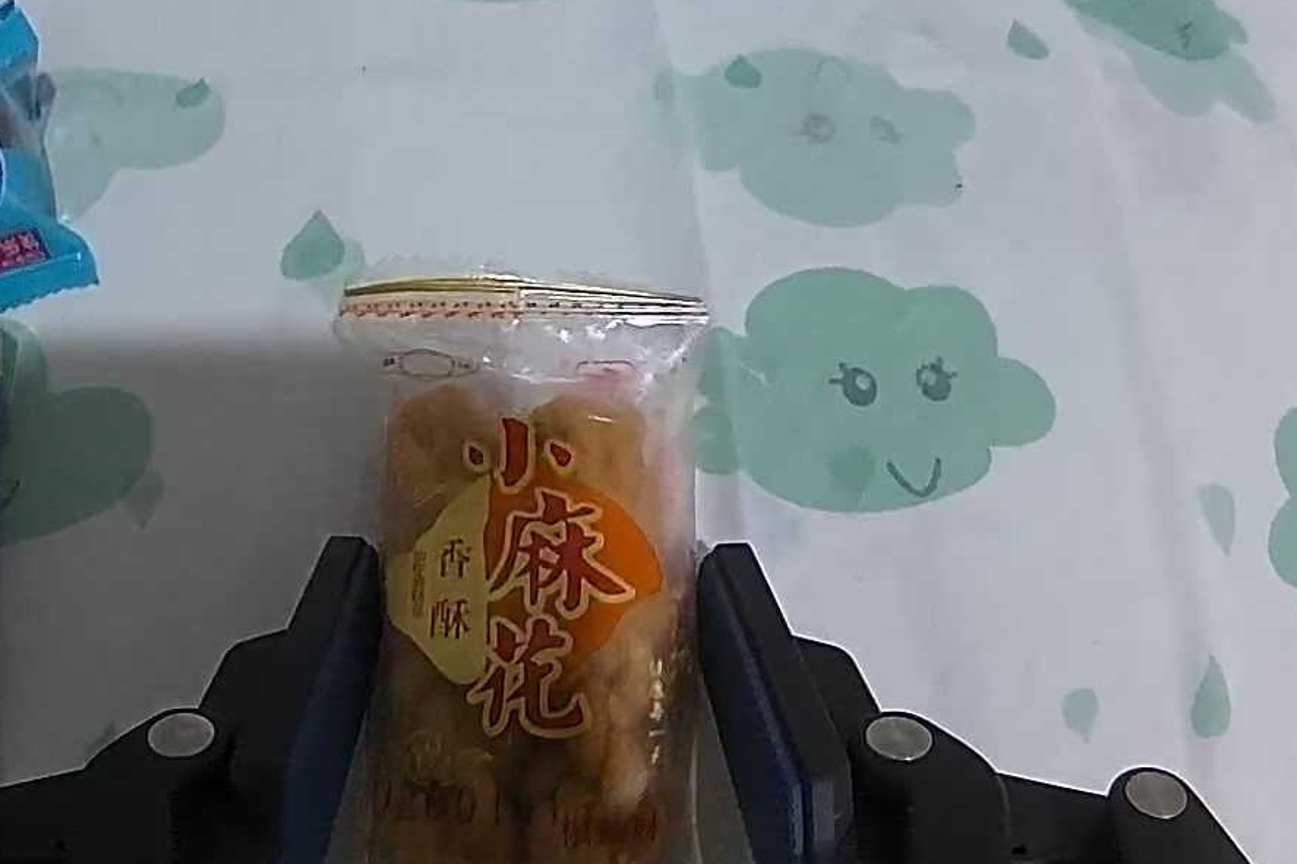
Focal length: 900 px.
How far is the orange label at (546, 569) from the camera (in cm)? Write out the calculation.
Actual size: about 3.0 cm
Endpoints: (436, 665), (621, 506)
Size in pixels = sqrt((621 - 436)^2 + (665 - 506)^2) = 244 px
Distance from the camera = focal length * actual size / size in pixels = 900 * 3.0 / 244 = 11.1 cm
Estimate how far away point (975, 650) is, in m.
0.122
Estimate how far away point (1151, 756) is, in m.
0.111
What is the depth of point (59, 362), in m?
0.143
